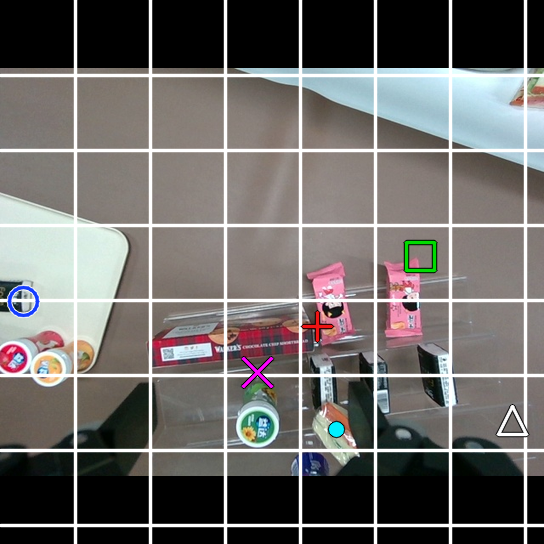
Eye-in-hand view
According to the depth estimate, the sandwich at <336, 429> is 399 millimetres from the camera.
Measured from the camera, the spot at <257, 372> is 577 millimetres away.
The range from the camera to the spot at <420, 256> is 578 millimetres.
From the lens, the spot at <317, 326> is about 576 millimetres away.
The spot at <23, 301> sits 554 millimetres from the camera.
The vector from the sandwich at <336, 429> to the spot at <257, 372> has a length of 208 millimetres.
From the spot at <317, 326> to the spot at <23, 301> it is 507 millimetres.
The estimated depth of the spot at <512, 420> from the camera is 579 millimetres.
